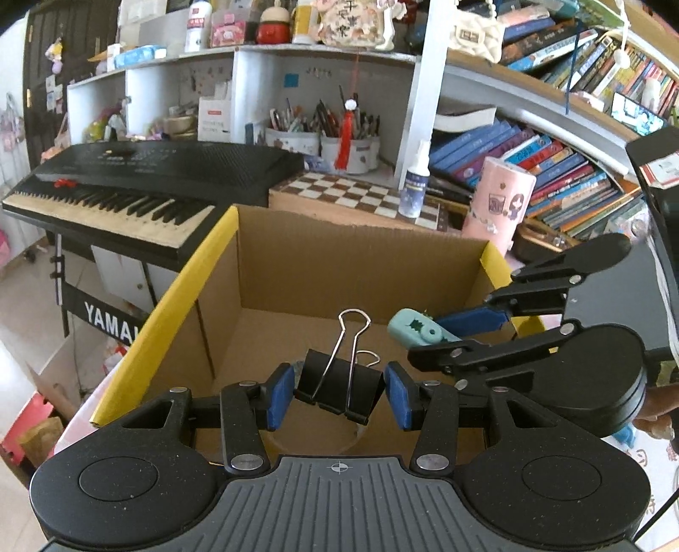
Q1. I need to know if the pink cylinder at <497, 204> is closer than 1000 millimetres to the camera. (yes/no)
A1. Yes.

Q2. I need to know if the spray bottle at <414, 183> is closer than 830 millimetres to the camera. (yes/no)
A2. Yes.

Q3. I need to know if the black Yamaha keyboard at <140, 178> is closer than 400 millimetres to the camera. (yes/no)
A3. No.

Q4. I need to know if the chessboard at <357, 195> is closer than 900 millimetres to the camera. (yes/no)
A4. Yes.

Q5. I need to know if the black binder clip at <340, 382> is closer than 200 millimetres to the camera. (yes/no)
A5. Yes.

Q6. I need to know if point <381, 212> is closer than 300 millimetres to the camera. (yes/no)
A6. No.

